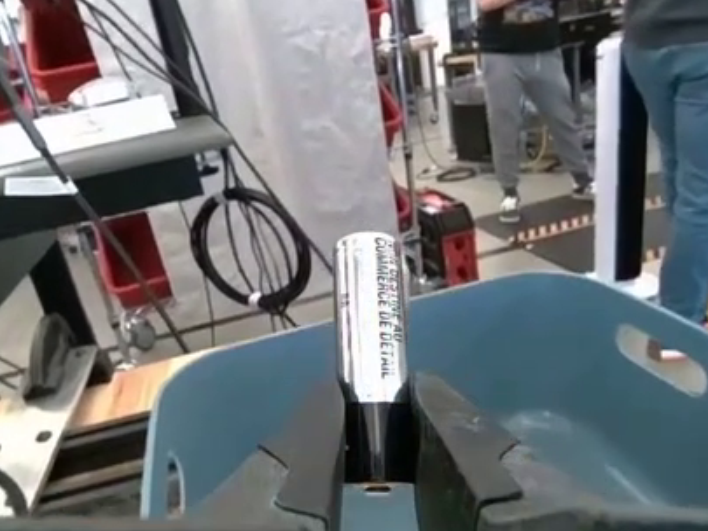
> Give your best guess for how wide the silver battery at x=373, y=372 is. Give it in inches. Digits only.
0.5
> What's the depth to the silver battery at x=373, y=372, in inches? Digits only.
4.1
